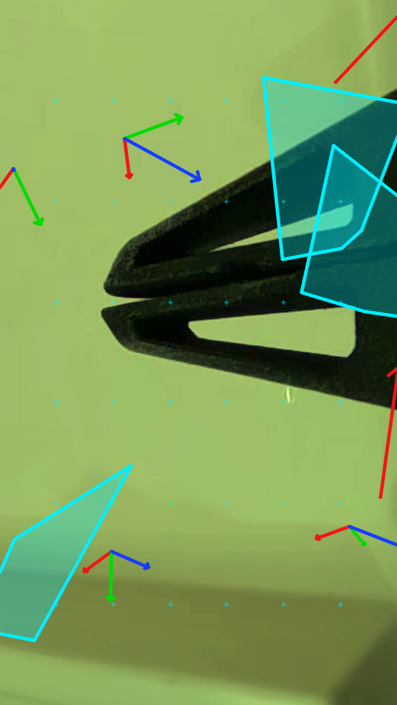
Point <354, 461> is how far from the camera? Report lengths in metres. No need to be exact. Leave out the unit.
0.22
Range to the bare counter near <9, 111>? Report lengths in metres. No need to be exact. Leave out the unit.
0.28
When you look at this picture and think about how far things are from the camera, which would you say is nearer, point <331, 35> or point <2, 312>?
point <331, 35>
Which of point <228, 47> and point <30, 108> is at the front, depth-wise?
point <228, 47>
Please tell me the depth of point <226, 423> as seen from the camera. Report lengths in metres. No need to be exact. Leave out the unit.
0.24
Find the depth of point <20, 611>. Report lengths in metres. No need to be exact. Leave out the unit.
0.24
